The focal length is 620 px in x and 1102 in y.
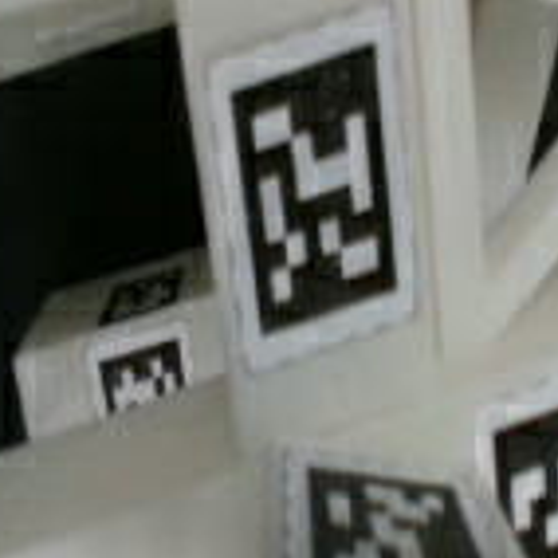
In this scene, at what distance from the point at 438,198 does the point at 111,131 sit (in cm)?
11.9

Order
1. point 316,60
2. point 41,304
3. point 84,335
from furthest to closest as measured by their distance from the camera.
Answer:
point 41,304 > point 84,335 > point 316,60

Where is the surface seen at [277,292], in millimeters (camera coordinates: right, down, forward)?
(0, 1, 89)

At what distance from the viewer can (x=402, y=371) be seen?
91mm

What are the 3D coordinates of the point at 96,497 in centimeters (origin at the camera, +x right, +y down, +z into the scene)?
(-2.8, 1.9, 9.7)

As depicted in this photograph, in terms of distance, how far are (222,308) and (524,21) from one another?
0.097 metres

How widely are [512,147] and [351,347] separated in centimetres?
8.3

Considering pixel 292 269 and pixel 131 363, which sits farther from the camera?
pixel 131 363

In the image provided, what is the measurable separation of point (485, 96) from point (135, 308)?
0.096m

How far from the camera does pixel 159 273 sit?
7.28 inches

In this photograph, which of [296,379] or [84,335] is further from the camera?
[84,335]

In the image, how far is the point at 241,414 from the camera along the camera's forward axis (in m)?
0.091

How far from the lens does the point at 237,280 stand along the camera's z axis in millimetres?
89

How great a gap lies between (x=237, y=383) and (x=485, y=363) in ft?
0.123

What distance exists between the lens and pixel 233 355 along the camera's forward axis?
0.090 m

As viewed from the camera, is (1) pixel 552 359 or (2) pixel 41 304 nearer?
(1) pixel 552 359

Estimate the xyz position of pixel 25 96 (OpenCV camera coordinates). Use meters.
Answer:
(-0.071, -0.029, 0.182)

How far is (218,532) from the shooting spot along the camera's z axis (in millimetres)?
93

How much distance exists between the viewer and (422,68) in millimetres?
88

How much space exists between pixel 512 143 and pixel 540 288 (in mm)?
57

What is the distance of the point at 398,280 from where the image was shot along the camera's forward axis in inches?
3.52

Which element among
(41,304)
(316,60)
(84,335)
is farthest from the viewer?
(41,304)

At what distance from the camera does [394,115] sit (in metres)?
0.086
